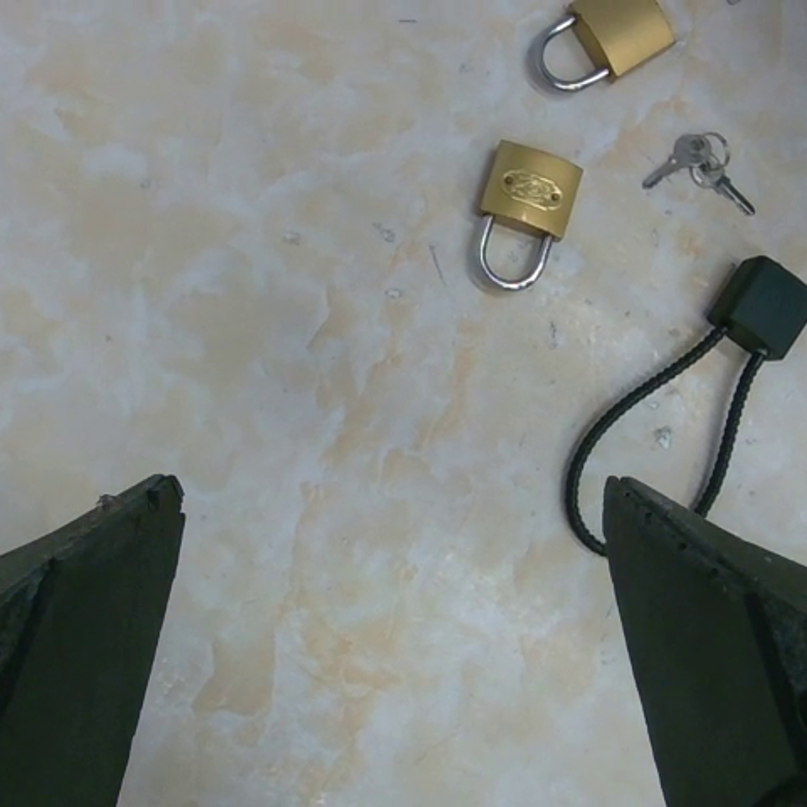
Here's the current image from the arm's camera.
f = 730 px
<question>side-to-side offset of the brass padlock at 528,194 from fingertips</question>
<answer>2.2 inches right</answer>
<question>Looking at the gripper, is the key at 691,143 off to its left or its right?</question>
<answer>Right</answer>
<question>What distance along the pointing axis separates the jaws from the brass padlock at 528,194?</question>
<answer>Roughly 6.8 inches</answer>
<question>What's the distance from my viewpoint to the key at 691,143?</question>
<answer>Roughly 12.3 inches</answer>
